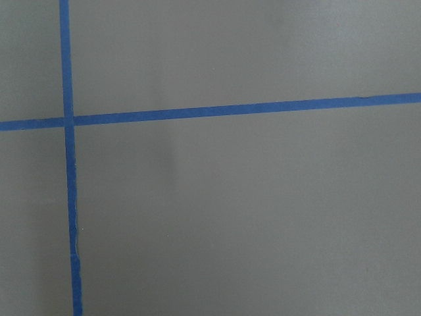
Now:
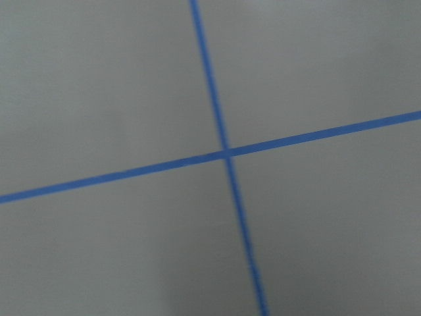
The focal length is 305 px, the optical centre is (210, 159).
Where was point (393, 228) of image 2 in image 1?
[245, 232]
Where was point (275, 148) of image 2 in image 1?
[124, 122]
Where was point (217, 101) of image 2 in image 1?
[65, 58]
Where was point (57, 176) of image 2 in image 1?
out of view
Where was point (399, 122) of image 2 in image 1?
[271, 112]
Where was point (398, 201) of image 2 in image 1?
[255, 202]
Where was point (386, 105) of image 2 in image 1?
[259, 90]
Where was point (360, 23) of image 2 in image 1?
out of view
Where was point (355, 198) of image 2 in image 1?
[207, 193]
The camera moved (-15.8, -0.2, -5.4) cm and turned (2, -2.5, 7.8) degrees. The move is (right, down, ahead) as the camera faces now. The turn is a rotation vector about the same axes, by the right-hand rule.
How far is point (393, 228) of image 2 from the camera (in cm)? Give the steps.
Match in image 1: (245, 232)
Lens distortion: small
Without the rotation = (245, 232) rotated by (-2, 2.5, -7.8) degrees = (269, 237)
Shift in x = 269 - 393 = -124 px
Pixels from centre = 269 - 210 = 59 px
Depth = (focal length * move right - pixels from centre * move ahead) / shift = (305 * (-15.8) - 59 * (-5.4)) / (-124) = (-4819 - (-318.6)) / (-124) = -4500.4 / (-124) = 36.3 cm
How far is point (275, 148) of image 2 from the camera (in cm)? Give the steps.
Match in image 1: (124, 122)
Lens distortion: small
Without the rotation = (124, 122) rotated by (-2, 2.5, -7.8) degrees = (135, 144)
Shift in x = 135 - 275 = -140 px
Pixels from centre = 135 - 210 = -75 px
Depth = (focal length * move right - pixels from centre * move ahead) / shift = (305 * (-15.8) - (-75) * (-5.4)) / (-140) = (-4819 - 405) / (-140) = -5224 / (-140) = 37.3 cm
